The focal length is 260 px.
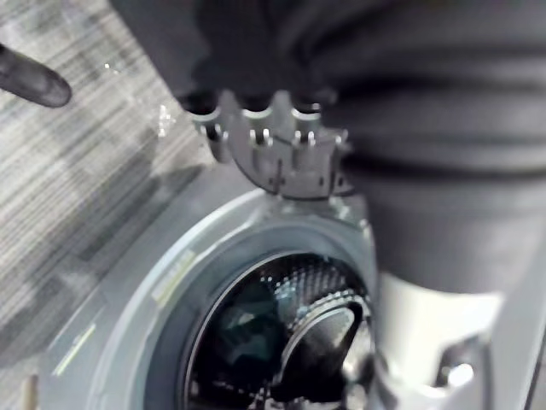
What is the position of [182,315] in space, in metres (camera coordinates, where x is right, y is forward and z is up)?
(-0.148, 0.390, -0.155)

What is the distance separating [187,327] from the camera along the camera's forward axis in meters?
0.387

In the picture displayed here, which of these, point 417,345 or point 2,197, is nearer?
point 417,345

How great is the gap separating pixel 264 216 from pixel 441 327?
0.365 m

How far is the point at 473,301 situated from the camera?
0.058m

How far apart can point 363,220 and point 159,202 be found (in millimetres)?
514

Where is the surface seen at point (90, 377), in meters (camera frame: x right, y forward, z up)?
(-0.278, 0.377, -0.241)

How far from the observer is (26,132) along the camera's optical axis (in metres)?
0.455

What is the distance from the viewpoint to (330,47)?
56 mm

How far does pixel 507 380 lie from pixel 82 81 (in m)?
0.736

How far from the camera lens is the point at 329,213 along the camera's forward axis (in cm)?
33.2

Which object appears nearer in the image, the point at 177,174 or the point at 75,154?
the point at 75,154

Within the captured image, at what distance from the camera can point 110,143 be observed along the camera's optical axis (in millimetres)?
544

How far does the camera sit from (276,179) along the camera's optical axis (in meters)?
0.372

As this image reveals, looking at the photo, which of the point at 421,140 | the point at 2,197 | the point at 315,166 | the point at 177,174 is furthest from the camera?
the point at 177,174

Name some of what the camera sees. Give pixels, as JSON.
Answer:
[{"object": "drum", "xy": [290, 342]}]

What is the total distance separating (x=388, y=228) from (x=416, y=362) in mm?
39

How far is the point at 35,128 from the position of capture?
463mm
